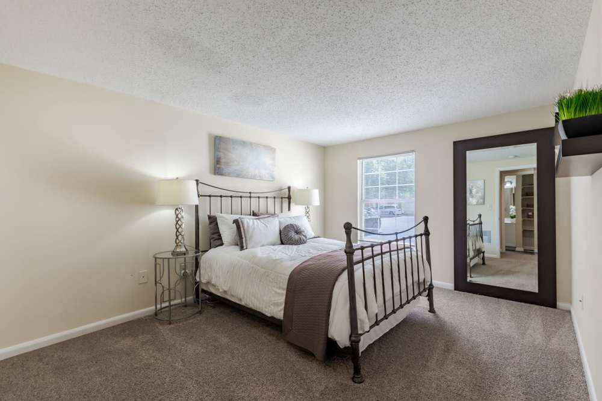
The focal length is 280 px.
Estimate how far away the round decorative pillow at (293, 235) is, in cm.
343.8
